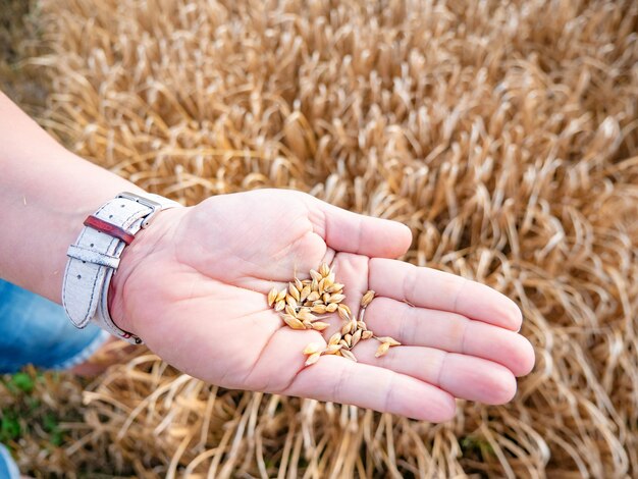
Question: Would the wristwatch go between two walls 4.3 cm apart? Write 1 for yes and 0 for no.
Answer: 1

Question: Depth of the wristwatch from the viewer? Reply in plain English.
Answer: The wristwatch sits about 39.3 cm away.

